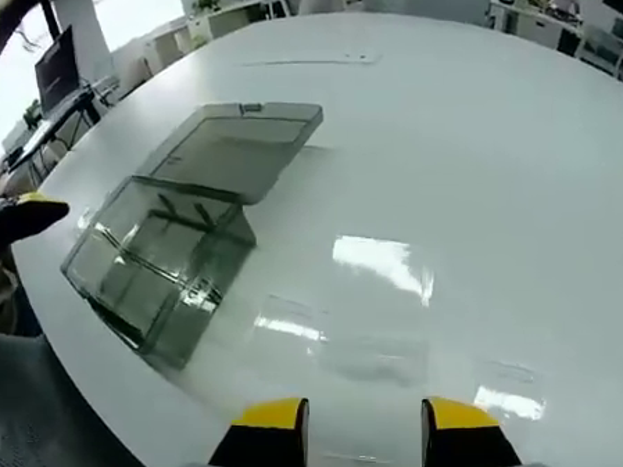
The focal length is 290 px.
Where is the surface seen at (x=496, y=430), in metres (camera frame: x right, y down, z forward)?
(0.055, 0.060, 0.061)

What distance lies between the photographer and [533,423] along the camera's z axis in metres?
0.103

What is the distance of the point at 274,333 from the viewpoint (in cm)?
17.5

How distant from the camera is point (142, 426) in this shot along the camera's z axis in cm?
14.7

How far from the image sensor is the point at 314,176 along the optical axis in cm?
25.9

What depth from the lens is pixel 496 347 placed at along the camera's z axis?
13.8 cm

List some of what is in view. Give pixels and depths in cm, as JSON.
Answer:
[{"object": "box", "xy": [151, 272], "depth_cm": 22.7}, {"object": "round white table", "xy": [484, 154], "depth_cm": 24.4}]

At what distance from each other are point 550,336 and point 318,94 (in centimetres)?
37.7

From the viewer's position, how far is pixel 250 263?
21.2 cm

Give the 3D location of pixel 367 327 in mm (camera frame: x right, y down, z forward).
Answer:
(32, 56, 165)

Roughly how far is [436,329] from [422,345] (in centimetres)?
1.4

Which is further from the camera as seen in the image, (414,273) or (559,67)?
(559,67)

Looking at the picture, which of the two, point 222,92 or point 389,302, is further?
point 222,92

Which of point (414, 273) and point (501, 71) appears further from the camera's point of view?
point (501, 71)

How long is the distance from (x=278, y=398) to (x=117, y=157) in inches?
18.66

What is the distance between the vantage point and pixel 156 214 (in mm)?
273

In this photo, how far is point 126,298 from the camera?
216 mm

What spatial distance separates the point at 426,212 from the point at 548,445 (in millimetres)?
187
